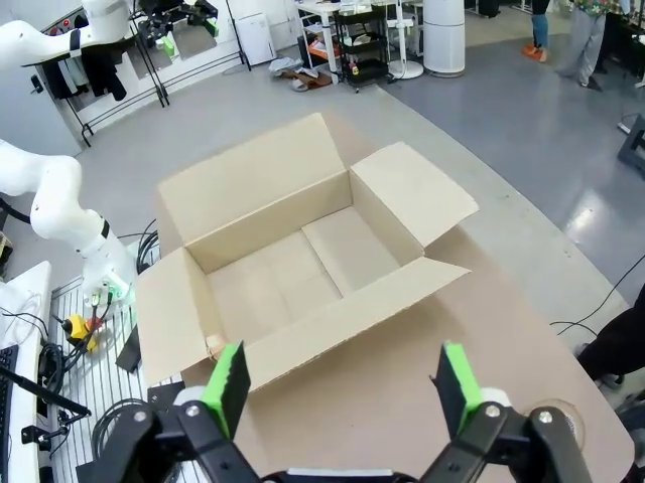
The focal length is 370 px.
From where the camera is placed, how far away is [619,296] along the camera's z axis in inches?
52.65

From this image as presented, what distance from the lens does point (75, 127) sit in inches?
126.52

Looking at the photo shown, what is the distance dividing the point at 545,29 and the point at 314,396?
4.194 meters

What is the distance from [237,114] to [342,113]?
0.953m

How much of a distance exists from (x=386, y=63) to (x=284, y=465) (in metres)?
3.141

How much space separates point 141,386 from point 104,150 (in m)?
3.294

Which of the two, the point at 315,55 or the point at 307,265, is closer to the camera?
the point at 307,265

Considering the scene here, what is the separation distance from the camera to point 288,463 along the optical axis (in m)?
0.462

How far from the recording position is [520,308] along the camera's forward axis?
54.9 cm

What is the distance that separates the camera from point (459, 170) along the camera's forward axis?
2055 mm

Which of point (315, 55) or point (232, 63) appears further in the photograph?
point (232, 63)

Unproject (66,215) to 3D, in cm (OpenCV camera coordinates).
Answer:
(-55.8, -7.5, 64.0)

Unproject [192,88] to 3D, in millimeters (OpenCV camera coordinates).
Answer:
(-1459, -1824, 3579)

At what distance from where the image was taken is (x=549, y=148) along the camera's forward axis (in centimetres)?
207.4

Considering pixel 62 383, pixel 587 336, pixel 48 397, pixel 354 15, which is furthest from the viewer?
pixel 354 15

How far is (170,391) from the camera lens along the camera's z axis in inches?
27.48

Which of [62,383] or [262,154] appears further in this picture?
[62,383]

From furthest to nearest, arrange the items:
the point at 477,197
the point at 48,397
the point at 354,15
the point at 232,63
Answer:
the point at 232,63
the point at 354,15
the point at 477,197
the point at 48,397

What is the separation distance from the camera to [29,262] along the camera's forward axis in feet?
7.499

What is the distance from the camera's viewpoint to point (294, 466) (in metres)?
0.459

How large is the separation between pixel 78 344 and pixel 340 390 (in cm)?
71.5

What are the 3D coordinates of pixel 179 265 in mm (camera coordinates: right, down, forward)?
(-253, 27, 601)

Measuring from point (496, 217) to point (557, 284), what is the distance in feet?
1.640
